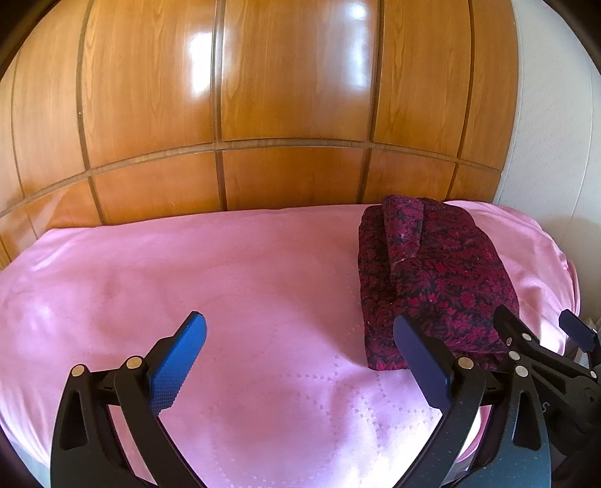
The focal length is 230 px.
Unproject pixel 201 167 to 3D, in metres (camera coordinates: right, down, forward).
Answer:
(-0.225, -0.191, 0.478)

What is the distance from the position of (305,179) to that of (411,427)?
541mm

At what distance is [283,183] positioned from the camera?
0.553m

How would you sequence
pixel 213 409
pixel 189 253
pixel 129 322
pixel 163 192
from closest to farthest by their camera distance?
pixel 213 409 < pixel 129 322 < pixel 189 253 < pixel 163 192

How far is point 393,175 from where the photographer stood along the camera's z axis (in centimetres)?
59.9

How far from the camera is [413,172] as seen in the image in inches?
23.73

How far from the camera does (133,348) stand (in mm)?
213

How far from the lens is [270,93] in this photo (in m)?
0.414

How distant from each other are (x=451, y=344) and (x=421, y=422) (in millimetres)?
92

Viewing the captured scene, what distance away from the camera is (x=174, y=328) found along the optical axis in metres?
0.244

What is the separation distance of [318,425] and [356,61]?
650 mm

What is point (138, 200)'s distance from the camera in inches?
18.71

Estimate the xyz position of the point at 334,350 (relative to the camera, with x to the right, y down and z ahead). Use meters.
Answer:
(0.039, 0.112, 0.240)

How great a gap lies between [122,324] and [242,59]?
1.734 feet

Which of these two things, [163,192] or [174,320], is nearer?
[174,320]

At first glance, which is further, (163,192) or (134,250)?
(163,192)

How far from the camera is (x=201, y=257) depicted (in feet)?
1.166

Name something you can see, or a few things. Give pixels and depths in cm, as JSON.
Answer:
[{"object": "wooden headboard", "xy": [263, 113], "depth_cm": 43.8}, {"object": "pink bedspread", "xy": [225, 285], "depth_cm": 30.9}, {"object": "glossy wooden panels", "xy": [293, 94], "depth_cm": 42.6}]
